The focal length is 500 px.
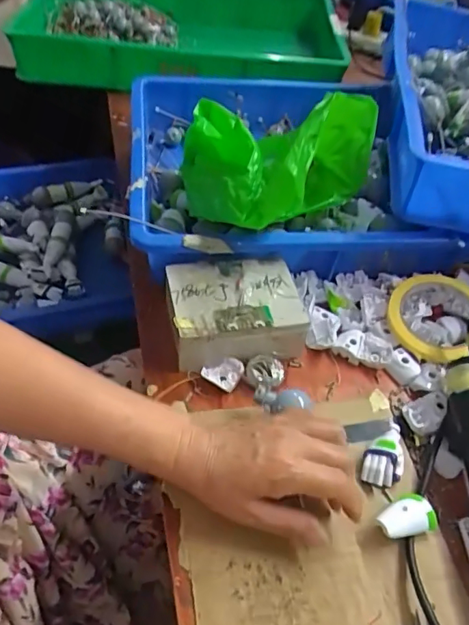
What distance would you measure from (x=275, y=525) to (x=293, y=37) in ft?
3.192

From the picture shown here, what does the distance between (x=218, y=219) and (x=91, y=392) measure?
0.218 metres

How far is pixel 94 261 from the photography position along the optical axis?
85.9 cm

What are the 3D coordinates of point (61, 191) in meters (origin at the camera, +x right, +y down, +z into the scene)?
(-0.315, -0.219, 0.907)

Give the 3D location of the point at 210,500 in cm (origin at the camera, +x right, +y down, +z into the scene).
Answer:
(-1.7, 13.2, 35.1)

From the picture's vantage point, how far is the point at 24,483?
1.467 feet

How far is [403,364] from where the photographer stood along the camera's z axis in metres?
0.479

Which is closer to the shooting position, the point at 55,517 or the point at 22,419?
the point at 22,419

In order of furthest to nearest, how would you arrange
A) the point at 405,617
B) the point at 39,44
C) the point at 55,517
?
the point at 39,44 → the point at 55,517 → the point at 405,617

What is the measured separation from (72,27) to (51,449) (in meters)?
0.845

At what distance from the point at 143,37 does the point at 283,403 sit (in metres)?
0.821

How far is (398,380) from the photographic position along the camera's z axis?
0.478 metres

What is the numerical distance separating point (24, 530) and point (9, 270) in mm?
456

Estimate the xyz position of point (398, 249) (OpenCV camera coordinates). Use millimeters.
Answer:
(173, -66, 527)

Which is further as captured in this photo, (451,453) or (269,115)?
(269,115)

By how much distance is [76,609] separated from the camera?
511 millimetres

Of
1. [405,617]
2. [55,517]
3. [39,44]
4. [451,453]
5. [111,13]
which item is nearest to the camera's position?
[405,617]

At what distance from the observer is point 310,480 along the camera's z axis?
33.8 centimetres

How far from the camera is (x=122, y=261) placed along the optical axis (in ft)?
2.801

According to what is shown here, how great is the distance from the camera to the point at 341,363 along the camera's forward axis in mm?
491

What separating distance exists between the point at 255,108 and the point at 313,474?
1.881 feet

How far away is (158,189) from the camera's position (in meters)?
0.636

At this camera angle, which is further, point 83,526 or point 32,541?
point 83,526
